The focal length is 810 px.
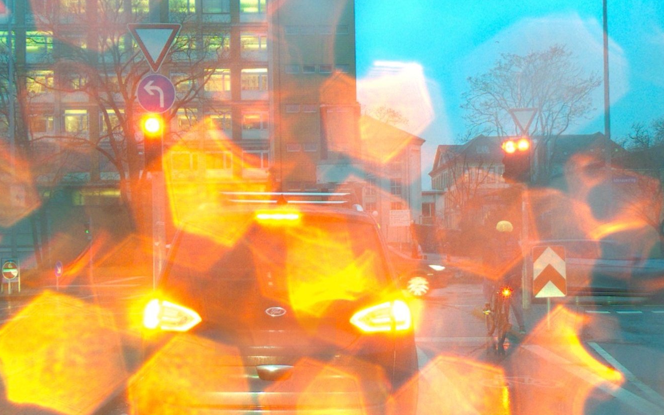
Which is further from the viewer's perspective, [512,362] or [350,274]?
[512,362]

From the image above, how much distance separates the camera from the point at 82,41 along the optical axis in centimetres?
1232

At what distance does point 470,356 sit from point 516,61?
4.44 m

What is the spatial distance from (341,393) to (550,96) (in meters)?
12.0

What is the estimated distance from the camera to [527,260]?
12509mm

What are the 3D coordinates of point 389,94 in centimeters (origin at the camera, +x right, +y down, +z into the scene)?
(113, -210, 1582)

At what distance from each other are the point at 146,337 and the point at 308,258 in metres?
1.02

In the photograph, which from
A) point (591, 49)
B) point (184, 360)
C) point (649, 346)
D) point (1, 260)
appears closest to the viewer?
point (184, 360)

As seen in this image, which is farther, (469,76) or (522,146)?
(469,76)

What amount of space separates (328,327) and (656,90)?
9.06 metres

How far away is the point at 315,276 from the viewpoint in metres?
4.74

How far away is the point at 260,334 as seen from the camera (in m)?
4.67

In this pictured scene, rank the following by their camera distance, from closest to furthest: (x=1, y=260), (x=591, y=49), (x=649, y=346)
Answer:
1. (x=649, y=346)
2. (x=591, y=49)
3. (x=1, y=260)

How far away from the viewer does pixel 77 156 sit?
12.4 metres

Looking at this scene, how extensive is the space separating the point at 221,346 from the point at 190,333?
0.19 metres

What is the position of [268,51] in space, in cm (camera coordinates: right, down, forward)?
(-101, -235, 1288)

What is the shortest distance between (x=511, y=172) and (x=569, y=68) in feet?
12.5

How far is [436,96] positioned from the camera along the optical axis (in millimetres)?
15715

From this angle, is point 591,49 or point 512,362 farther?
point 591,49

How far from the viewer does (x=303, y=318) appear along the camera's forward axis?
471 centimetres

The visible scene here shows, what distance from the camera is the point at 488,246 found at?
1259 centimetres

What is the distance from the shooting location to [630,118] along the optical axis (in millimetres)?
15038

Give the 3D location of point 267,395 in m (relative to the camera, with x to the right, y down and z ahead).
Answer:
(-0.37, 1.03, 4.60)
